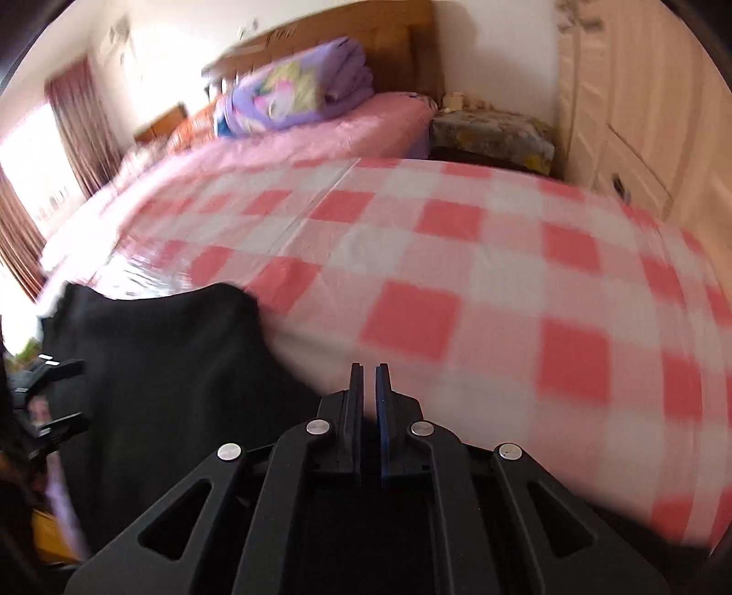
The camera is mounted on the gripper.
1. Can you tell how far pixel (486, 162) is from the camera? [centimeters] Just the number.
107.0
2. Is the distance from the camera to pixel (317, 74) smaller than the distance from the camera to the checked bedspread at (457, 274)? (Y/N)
N
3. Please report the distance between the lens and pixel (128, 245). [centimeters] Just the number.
39.5
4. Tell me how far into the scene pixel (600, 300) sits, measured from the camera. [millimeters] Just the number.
170
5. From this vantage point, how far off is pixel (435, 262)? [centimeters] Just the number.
22.2
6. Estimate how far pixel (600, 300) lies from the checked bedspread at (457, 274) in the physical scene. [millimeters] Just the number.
124
